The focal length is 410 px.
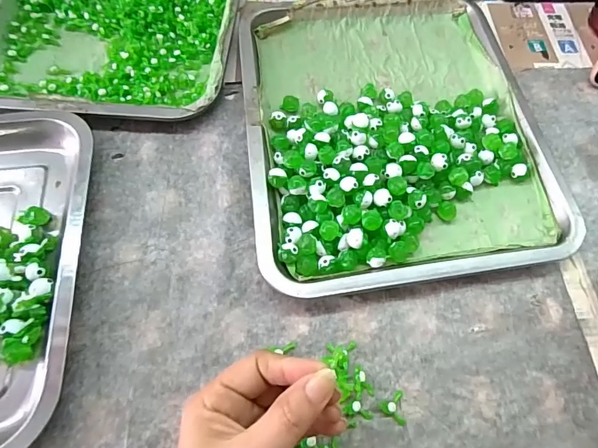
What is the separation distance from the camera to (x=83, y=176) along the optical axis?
1.113 feet

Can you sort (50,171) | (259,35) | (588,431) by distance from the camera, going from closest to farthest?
(588,431), (50,171), (259,35)

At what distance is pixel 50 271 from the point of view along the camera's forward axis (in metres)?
0.320

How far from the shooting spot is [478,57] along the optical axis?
0.404m

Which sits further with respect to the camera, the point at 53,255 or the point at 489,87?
the point at 489,87

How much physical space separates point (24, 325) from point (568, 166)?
452 mm

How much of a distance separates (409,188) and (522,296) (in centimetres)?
12.1

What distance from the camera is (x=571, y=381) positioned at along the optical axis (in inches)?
11.51

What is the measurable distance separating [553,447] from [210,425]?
0.736 ft

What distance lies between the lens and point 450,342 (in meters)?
0.305

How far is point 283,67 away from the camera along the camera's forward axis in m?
0.411

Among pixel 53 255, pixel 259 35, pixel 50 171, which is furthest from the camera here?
pixel 259 35

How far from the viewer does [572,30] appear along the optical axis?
42.7cm

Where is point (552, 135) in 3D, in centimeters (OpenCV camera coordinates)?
(24.4, -8.6, 37.1)

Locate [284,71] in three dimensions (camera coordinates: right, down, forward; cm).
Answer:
(-1.4, -15.6, 40.9)

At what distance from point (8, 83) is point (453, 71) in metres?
0.430

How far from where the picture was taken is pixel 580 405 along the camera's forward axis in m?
0.286

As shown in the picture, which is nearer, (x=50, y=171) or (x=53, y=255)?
(x=53, y=255)

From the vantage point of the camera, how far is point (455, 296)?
1.038ft

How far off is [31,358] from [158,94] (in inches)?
9.11

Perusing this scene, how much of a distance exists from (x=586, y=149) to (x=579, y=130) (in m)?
0.022

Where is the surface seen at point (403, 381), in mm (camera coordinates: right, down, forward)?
(74, 109, 297)

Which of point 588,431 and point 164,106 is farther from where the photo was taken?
point 164,106
